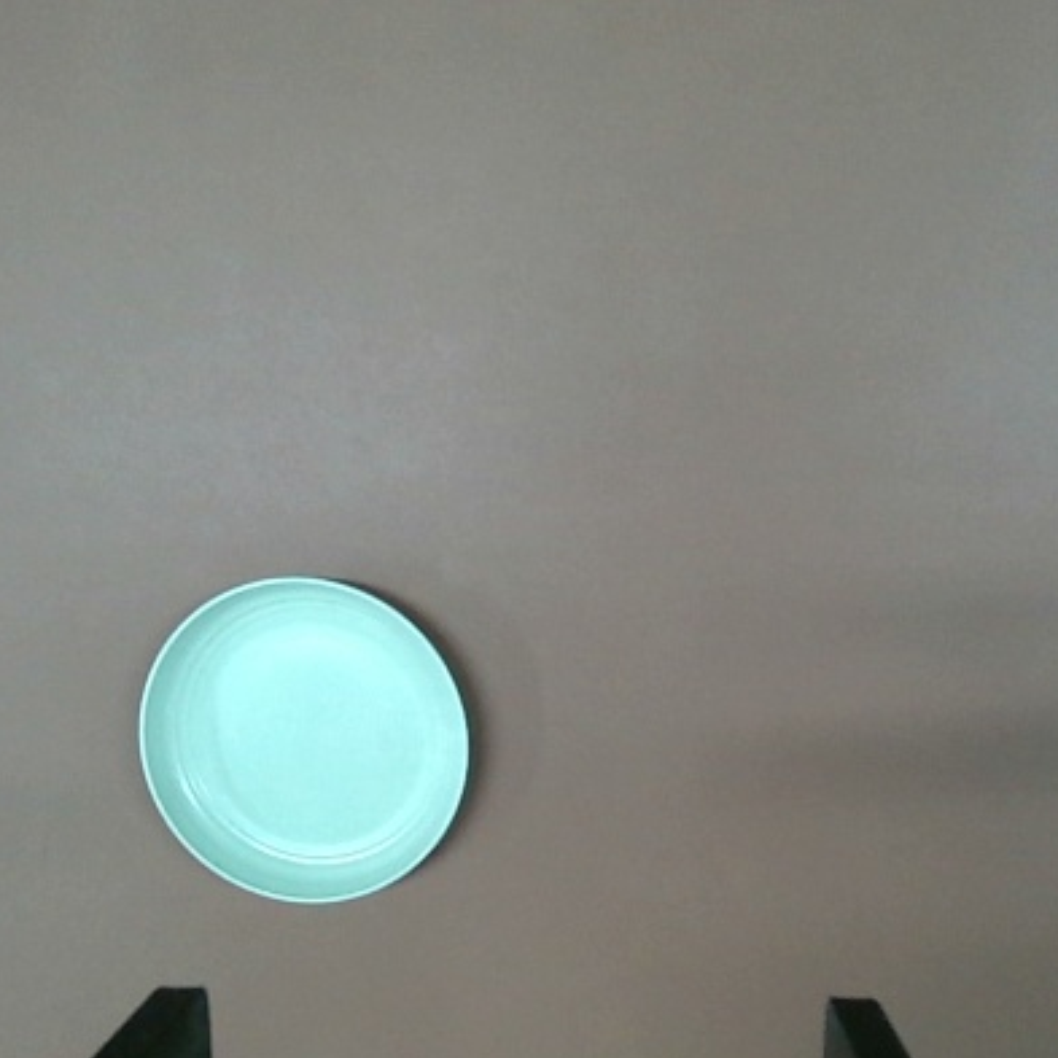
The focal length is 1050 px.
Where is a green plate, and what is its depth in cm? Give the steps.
Position in the image: (310, 736)
Edges: (138, 740), (469, 740)
Size in the image = 469 − 138 = 331 px
Actual size ≈ 20.0 cm
Depth = focal length × actual size / size in the image = 1050 × 20.0 / 331 = 63.4 cm
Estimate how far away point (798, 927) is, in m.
0.651
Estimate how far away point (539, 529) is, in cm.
62.0
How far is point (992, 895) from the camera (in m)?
0.643
